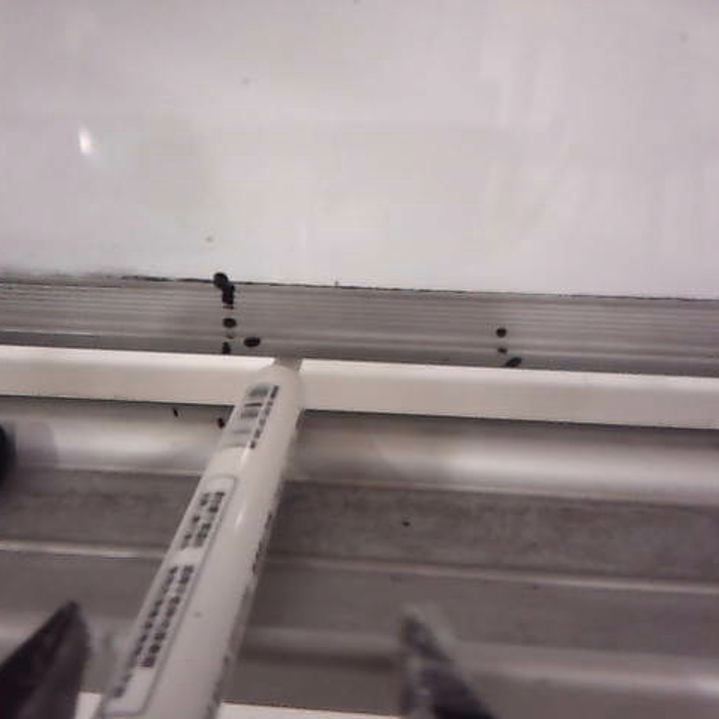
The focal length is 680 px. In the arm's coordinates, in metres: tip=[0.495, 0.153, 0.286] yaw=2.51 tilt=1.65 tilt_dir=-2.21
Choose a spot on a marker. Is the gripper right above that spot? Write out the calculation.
Marker: at (214, 554)
Spot straight below the gripper: (238, 622)
Offset right in the image ≈ -0.004 m
Offset up in the image ≈ 0.008 m
Image right, in the arm's axes = (cos(yaw), sin(yaw)) = (cos(2.51), sin(2.51)) = (-0.807, 0.590)
Image up, in the arm's axes = (-sin(yaw), cos(yaw)) = (-0.590, -0.807)
Move = offset right × image right + offset up × image up = -0.004 × (-0.807, 0.590) + 0.008 × (-0.590, -0.807) = (-0.001, -0.009) m
Target = tip + move = (0.495, 0.153) + (-0.001, -0.009) = (0.494, 0.144) m
Distance to move = √((-0.001)² + (-0.009)²) = 0.009 m
Lined up (within 0.02 m)? 0.009 < 0.02, so yes
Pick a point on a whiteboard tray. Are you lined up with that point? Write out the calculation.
Whiteboard tray: at (534, 510)
Spot straight below the gripper: (238, 622)
Offset right in the image ≈ 0.057 m
Offset up in the image ≈ 0.048 m
Image right, in the arm's axes = (cos(yaw), sin(yaw)) = (cos(2.51), sin(2.51)) = (-0.807, 0.590)
Image up, in the arm's axes = (-sin(yaw), cos(yaw)) = (-0.590, -0.807)
Move = offset right × image right + offset up × image up = 0.057 × (-0.807, 0.590) + 0.048 × (-0.590, -0.807) = (-0.074, -0.005) m
Target = tip + move = (0.495, 0.153) + (-0.074, -0.005) = (0.421, 0.148) m
Distance to move = √((-0.074)² + (-0.005)²) = 0.074 m
Lined up (within 0.02 m)? 0.074 ≥ 0.02, so no
